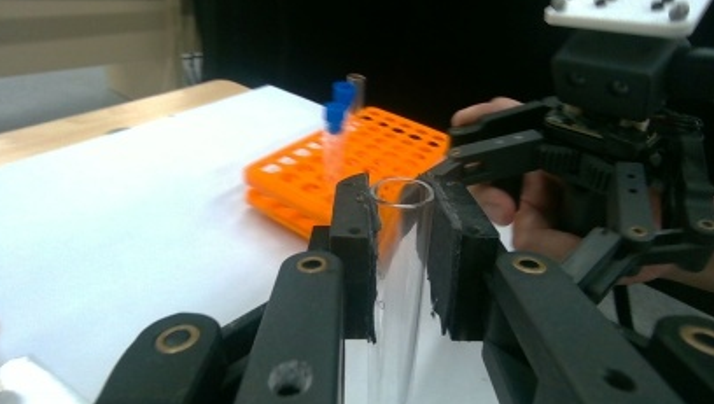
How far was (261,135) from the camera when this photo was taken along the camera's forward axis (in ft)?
1.591

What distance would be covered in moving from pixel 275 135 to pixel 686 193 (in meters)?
0.427

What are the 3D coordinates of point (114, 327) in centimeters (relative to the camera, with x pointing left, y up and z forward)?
(15.4, -8.0, 24.0)

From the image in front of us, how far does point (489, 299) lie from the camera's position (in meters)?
0.078

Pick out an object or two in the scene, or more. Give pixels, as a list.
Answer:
- clear uncapped plastic tube [399,280]

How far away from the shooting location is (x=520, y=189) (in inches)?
8.45

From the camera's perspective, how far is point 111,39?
148.3 centimetres

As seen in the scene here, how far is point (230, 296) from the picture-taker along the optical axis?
0.277 m

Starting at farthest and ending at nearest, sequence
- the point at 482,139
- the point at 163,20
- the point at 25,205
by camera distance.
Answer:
the point at 163,20
the point at 25,205
the point at 482,139

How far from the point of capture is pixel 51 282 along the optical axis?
0.259m

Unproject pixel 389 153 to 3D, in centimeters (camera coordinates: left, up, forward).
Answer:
(-3.4, 5.2, 40.3)

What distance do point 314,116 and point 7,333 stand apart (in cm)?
41.6

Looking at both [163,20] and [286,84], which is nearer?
[286,84]

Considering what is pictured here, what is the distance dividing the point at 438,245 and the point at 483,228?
0.013 metres

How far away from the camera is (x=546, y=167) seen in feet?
0.611

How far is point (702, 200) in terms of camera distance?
0.138 metres

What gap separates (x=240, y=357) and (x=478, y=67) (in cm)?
104.8

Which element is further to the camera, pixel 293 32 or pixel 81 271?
pixel 293 32
